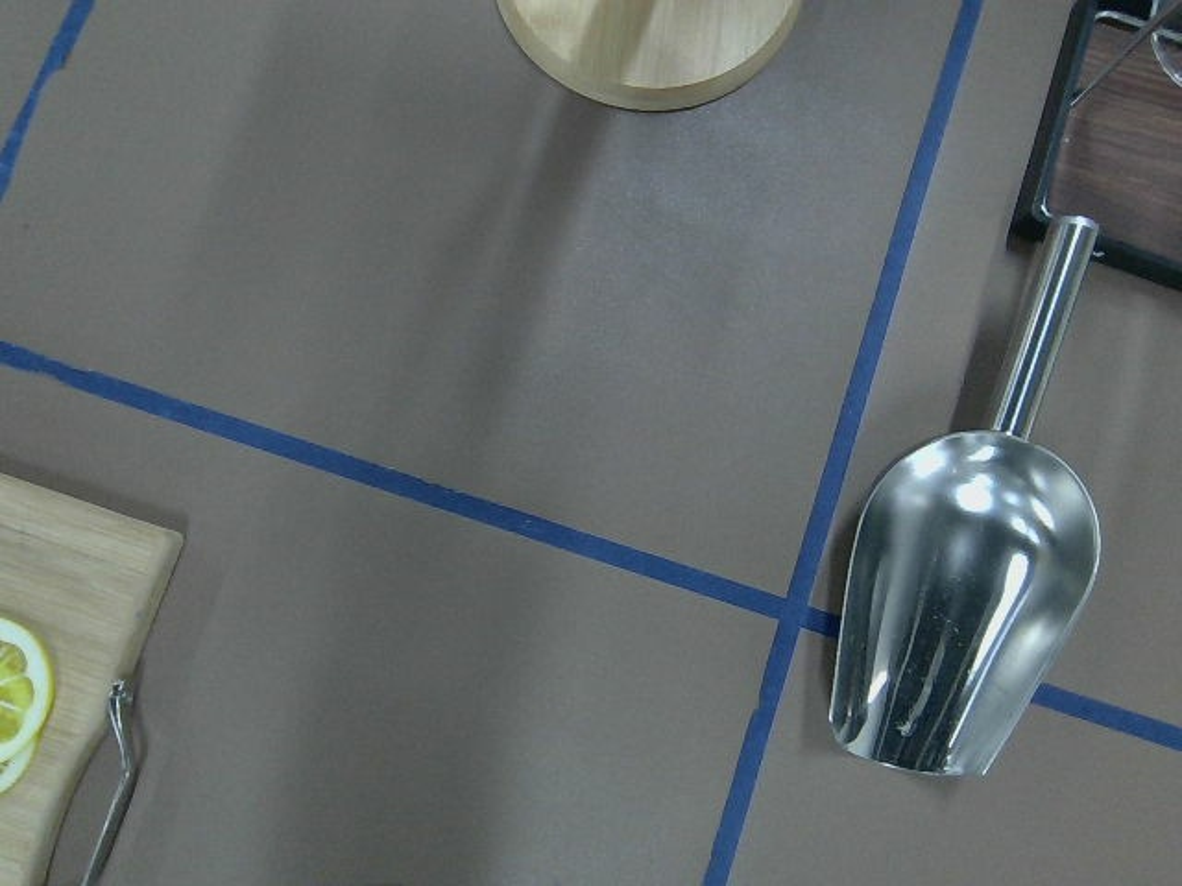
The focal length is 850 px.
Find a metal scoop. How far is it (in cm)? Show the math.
Location: (974, 562)
Edges: (907, 456), (1098, 544)
Apparent size = √((1098 - 907)² + (544 - 456)²) = 210 px
Physical size ≈ 8.1 cm
Depth = focal length · physical size / apparent size = 850 · 8.1 / 210 = 32.8 cm
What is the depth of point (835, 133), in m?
0.40
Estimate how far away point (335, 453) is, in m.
0.37
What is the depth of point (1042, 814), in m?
0.36
